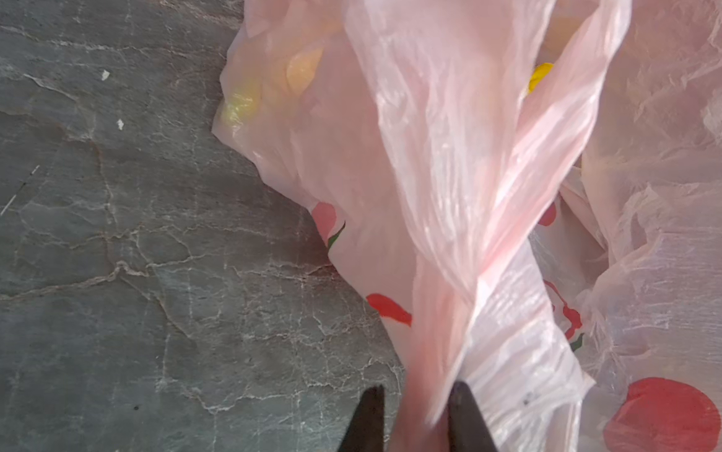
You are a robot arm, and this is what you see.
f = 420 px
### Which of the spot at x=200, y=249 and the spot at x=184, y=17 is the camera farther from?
the spot at x=184, y=17

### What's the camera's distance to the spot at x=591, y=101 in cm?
approx. 8.2 centimetres

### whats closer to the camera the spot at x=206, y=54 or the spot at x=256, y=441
the spot at x=256, y=441

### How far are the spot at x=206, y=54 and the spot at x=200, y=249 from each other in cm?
approx. 12.0 centimetres

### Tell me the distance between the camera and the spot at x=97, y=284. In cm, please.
approx. 21.4 centimetres

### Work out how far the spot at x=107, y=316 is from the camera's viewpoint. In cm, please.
approx. 21.2 centimetres

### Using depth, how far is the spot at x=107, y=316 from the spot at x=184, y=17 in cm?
approx. 17.4 centimetres

